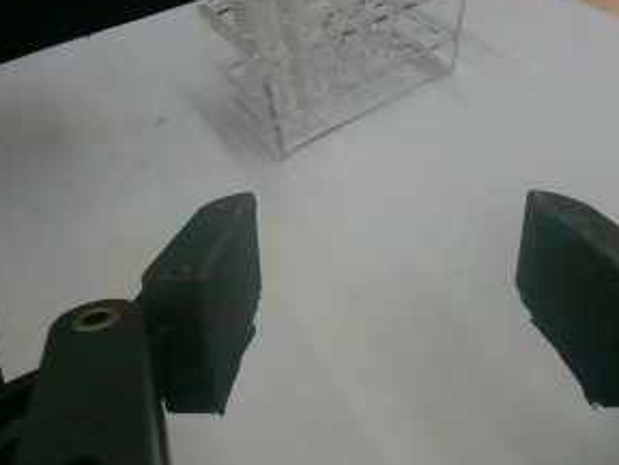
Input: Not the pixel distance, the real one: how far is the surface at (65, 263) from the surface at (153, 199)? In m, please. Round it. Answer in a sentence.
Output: The vector from the surface at (65, 263) to the surface at (153, 199) has a length of 0.06 m.
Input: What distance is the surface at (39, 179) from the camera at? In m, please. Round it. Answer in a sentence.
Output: The surface at (39, 179) has a depth from the camera of 0.32 m.
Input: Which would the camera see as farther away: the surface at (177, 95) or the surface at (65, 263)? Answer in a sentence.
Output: Of the surface at (177, 95) and the surface at (65, 263), the more distant from the viewpoint is the surface at (177, 95).
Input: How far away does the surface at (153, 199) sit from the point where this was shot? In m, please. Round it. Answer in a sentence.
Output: The depth of the surface at (153, 199) is 0.30 m.
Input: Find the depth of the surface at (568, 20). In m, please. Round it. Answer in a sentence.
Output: The photo places the surface at (568, 20) at a depth of 0.37 m.
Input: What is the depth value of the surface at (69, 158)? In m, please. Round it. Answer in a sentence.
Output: The photo places the surface at (69, 158) at a depth of 0.33 m.
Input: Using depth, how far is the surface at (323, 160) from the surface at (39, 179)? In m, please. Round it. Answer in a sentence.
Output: In the real scene, the surface at (323, 160) and the surface at (39, 179) are separated by 0.18 m, point to point.
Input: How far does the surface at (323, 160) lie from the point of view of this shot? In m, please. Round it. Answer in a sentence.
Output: Looking through the camera, the surface at (323, 160) is about 0.30 m away.
